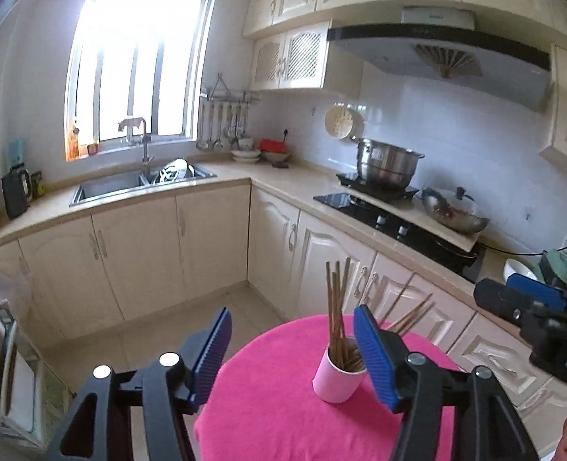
Q: Let me know the depth of the spot at pixel (189, 422).
A: 1.5m B: 0.8m
A: B
Q: From this vantage point, how far off is the spot at pixel (273, 135)?
A: 1.9m B: 1.0m C: 3.5m D: 0.5m
A: A
Q: Which is closest to the camera between the spot at pixel (264, 429) and the spot at pixel (193, 94)?
A: the spot at pixel (264, 429) B: the spot at pixel (193, 94)
A: A
Q: depth of the spot at pixel (437, 156)
A: 1.0m B: 6.2m C: 1.9m D: 3.4m
A: A
Q: Work out how far the spot at pixel (259, 220) is from the camera's viewpoint.
A: 2.8m B: 6.0m C: 1.3m
A: C
Q: For this image, determine the depth of the spot at pixel (222, 174).
A: 1.3m B: 0.6m
A: A
